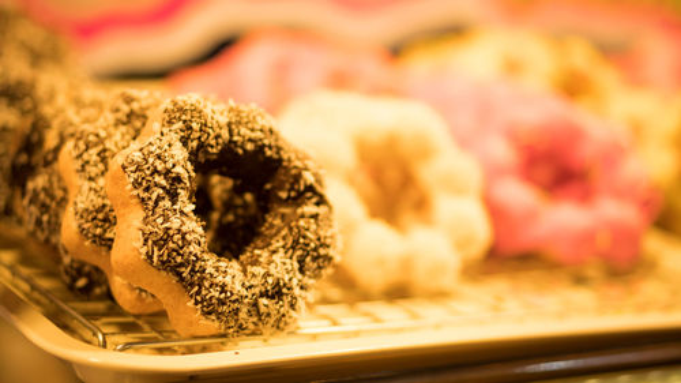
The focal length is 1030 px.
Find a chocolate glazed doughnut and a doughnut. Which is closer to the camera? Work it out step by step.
Chocolate glazed doughnut: pixel (180, 232), depth ≈ 28.7 cm
Doughnut: pixel (546, 172), depth ≈ 44.8 cm
Depths: 28.7 < 44.8
Closer to the camera: chocolate glazed doughnut
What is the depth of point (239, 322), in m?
0.295
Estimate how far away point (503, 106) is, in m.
0.440
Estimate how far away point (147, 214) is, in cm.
28.7
